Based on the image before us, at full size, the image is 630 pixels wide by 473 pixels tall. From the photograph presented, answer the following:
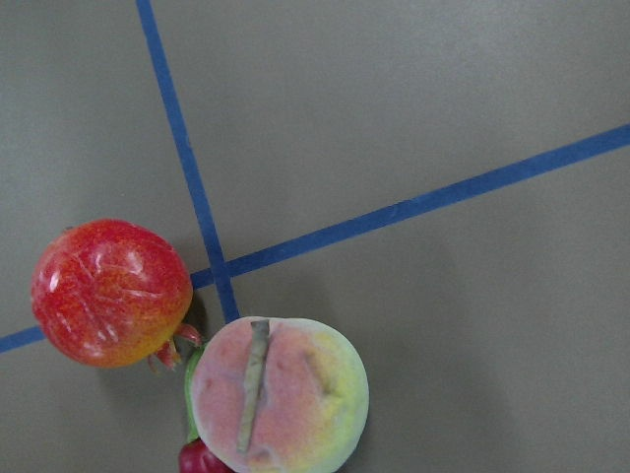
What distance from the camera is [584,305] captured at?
225 mm

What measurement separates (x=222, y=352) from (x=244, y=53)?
181 millimetres

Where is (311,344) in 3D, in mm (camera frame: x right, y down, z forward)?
(-2, 48, 197)

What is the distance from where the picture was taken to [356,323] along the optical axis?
252 millimetres

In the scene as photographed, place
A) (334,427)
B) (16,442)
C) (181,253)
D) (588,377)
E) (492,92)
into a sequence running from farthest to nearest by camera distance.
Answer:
(16,442) > (181,253) > (492,92) > (588,377) > (334,427)

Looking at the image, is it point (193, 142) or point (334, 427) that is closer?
point (334, 427)

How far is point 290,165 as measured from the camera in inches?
10.54

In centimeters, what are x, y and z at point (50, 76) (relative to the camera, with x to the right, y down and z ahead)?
(-18.5, -11.1, 31.6)

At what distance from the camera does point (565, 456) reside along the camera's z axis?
0.728 ft

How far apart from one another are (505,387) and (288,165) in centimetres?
16.8

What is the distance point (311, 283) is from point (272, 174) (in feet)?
0.225

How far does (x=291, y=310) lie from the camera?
0.261 metres

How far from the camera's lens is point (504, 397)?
0.231 metres

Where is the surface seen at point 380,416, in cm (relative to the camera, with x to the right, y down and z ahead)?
(3.5, 9.8, 24.5)

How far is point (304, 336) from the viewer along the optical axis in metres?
0.199

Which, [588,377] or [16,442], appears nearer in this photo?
[588,377]

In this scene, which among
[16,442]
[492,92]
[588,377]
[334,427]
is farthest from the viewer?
[16,442]

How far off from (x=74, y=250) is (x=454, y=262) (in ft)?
0.629

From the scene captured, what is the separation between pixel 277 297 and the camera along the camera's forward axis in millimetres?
264

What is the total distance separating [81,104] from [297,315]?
20.6cm

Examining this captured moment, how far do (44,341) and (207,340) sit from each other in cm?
12.0

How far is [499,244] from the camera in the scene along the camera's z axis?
0.237m

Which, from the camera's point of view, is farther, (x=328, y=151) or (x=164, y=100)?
(x=164, y=100)
